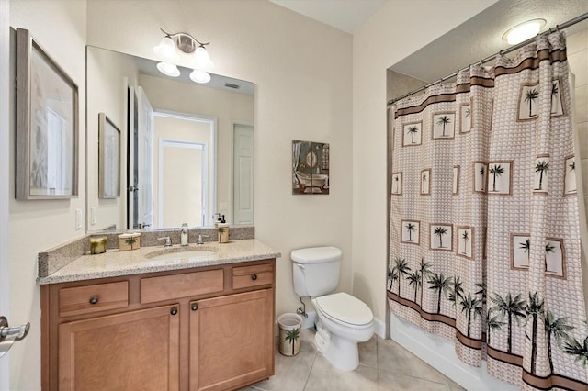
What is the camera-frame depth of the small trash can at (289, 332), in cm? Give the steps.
Opposite edges: (289, 312), (289, 356)
Actual size across the line of sight: about 32.9 cm
Size in the image = 356 - 312 = 44 px
Focal length: about 250 px
Distance from the camera = focal length * actual size / size in the image = 250 * 32.9 / 44 = 186.9 cm
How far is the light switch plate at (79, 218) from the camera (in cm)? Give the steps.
Opposite edges: (78, 209), (78, 229)
Actual size across the line of sight: about 11.7 cm
Size in the image = 229 - 209 = 20 px
Distance from the camera = focal length * actual size / size in the image = 250 * 11.7 / 20 = 146.2 cm
